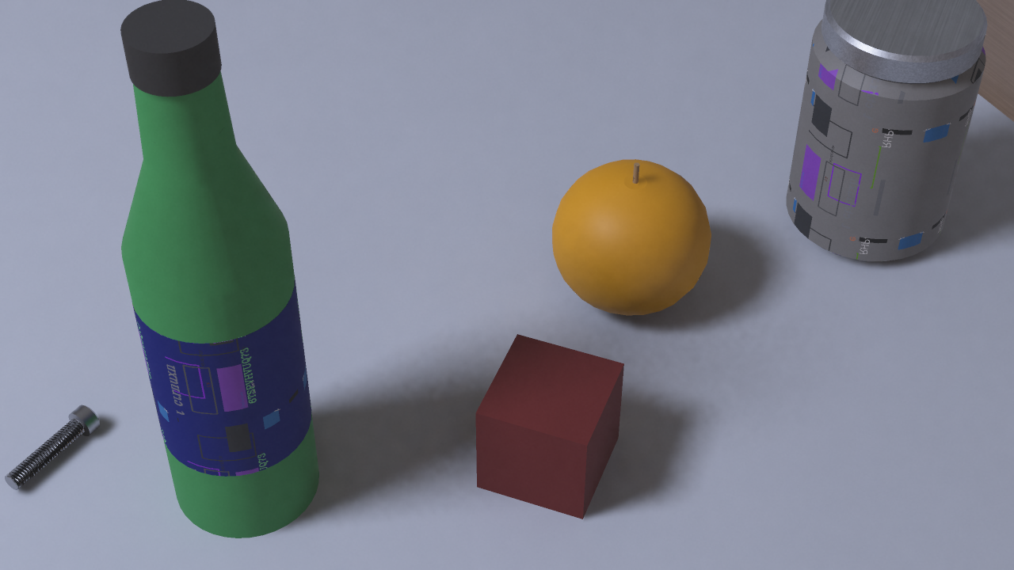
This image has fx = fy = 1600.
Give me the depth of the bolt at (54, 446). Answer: Approximately 0.675 m
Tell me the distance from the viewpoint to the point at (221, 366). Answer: Approximately 0.581 m
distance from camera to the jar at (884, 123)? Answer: Approximately 0.706 m
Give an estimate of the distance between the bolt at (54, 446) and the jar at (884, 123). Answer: Approximately 0.385 m
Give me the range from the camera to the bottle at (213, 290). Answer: Approximately 0.555 m
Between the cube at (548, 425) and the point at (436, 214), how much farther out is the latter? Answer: Approximately 0.161 m
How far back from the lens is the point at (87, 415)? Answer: Approximately 0.684 m
